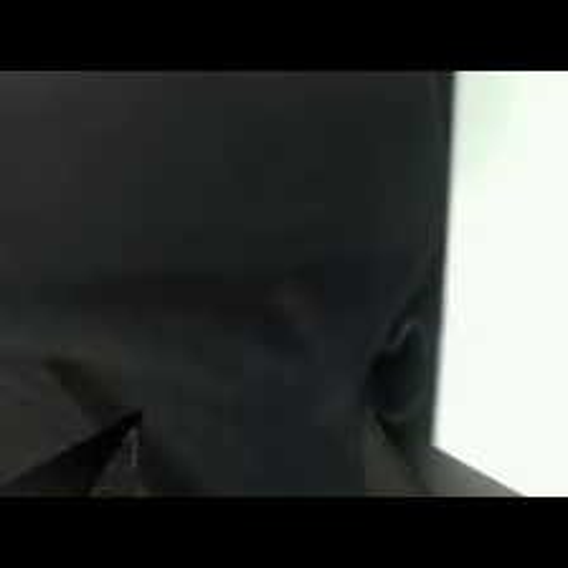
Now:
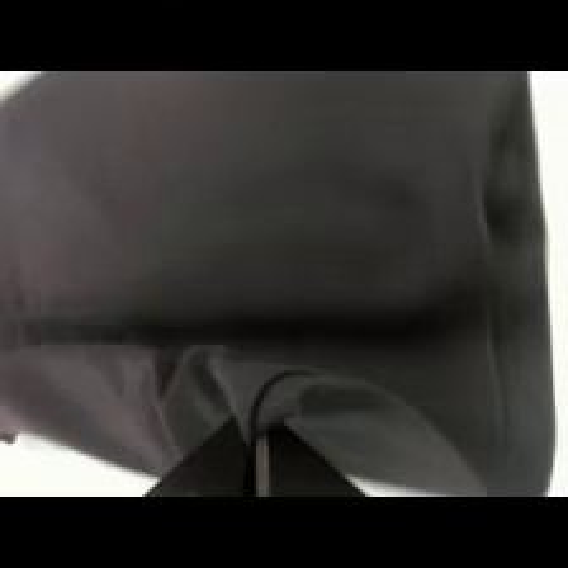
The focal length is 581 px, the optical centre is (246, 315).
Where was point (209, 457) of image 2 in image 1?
on the gripper
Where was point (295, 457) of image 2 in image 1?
on the gripper
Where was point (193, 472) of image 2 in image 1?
on the gripper
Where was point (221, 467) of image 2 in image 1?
on the gripper
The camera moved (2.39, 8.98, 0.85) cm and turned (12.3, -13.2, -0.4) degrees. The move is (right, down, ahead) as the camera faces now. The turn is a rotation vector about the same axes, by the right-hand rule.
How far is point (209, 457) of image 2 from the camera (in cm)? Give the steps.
Same point in image 1: it moves with the camera, so can't triangulate
Depth ≈ 15.2 cm
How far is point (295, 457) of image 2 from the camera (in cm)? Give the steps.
Same point in image 1: it moves with the camera, so can't triangulate
Depth ≈ 15.3 cm
